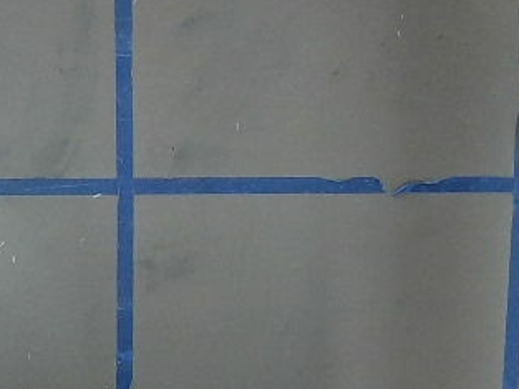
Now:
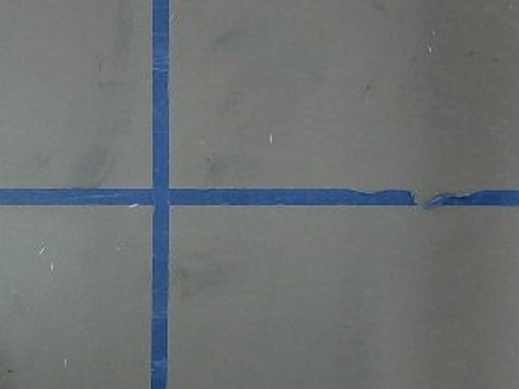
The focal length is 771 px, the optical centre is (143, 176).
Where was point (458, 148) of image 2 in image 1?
[427, 134]
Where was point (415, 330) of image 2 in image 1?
[383, 319]
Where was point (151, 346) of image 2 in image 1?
[116, 339]
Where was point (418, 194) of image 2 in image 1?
[386, 181]
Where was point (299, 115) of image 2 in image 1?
[266, 101]
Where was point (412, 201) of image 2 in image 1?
[380, 188]
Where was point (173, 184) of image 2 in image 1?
[137, 173]
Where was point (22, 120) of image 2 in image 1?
out of view
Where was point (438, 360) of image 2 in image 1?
[406, 348]
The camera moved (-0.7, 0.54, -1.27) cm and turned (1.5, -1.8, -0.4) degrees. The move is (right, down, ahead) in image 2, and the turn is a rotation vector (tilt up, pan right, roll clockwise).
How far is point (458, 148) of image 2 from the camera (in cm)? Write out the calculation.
Same point in image 1: (427, 134)
Lens distortion: small
With the camera's turn undone = (427, 134) rotated by (-1.5, 1.8, 0.4) degrees = (455, 156)
Parallax in y = 156 - 148 = 8 px, too small to triangulate
Depth by eye ≈ 46.1 cm
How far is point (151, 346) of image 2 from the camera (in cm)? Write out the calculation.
Same point in image 1: (116, 339)
Lens distortion: small
With the camera's turn undone = (116, 339) rotated by (-1.5, 1.8, 0.4) degrees = (139, 360)
Parallax in y = 360 - 346 = 14 px
Pixels from centre = 360 - 176 = 184 px
Depth = (focal length × move down - pixels from centre × move ahead) / parallax = (771 × 0.54 - 184 × (-1.27)) / 14 = (416.34 - (-233.68)) / 14 = 650.02 / 14 = 46.4 cm
